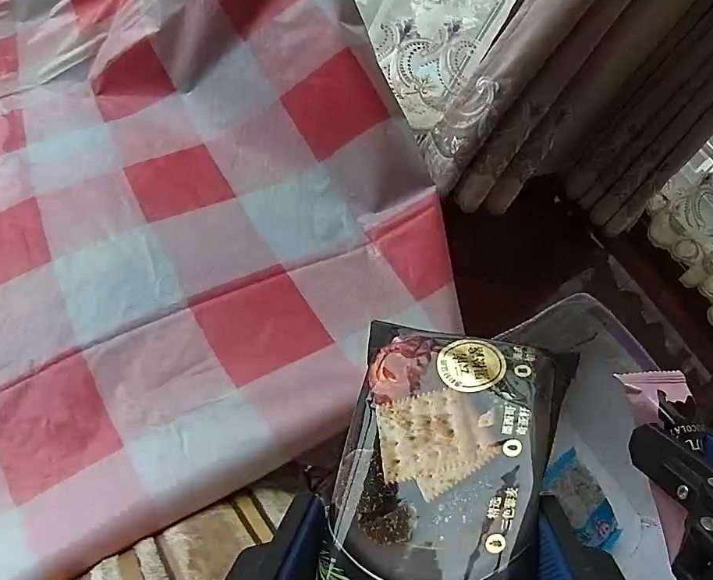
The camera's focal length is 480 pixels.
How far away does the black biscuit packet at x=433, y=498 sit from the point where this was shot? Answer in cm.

The camera is 10.3 cm from the black biscuit packet at x=433, y=498.

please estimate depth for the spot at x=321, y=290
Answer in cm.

25.3 cm or so.

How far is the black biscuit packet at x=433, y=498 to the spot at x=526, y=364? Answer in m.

roughly 0.044 m

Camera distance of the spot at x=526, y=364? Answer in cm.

That's 12.1 cm.

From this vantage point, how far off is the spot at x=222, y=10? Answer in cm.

Somewhere near 28.4 cm.

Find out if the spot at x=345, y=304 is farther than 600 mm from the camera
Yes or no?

no

